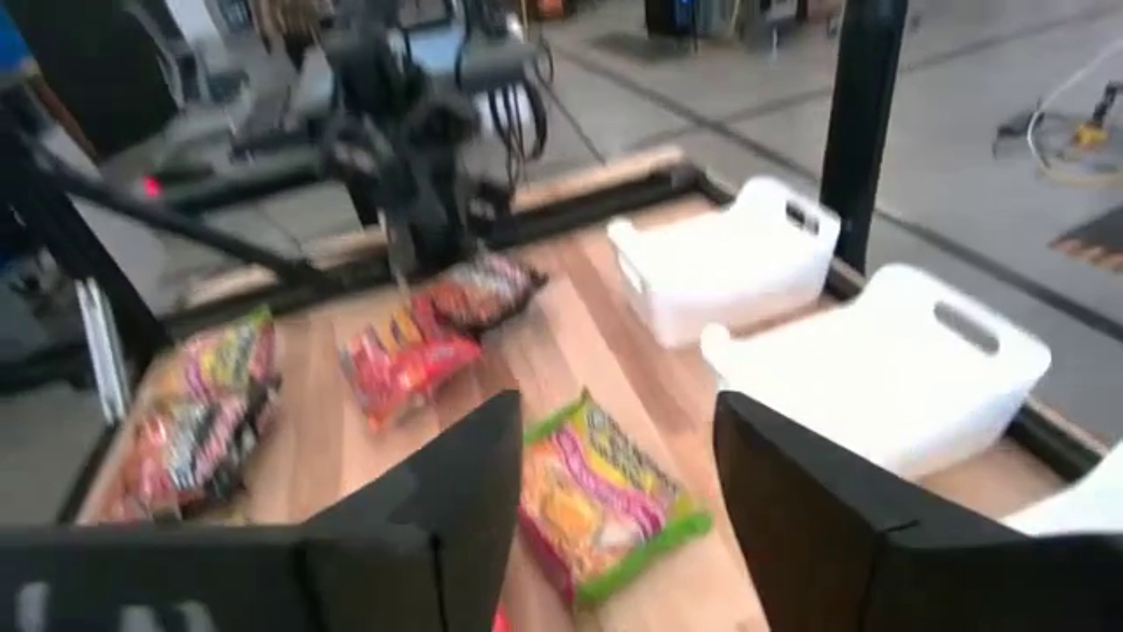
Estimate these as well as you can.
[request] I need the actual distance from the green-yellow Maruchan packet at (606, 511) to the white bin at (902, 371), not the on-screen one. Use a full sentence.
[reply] The straight-line distance between the green-yellow Maruchan packet at (606, 511) and the white bin at (902, 371) is 0.281 metres.
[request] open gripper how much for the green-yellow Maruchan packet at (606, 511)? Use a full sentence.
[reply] The span of the green-yellow Maruchan packet at (606, 511) from edge to edge is 0.102 metres.
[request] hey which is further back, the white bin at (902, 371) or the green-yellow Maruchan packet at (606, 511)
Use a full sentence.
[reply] Of the pair the white bin at (902, 371) and the green-yellow Maruchan packet at (606, 511), the one farther out is the white bin.
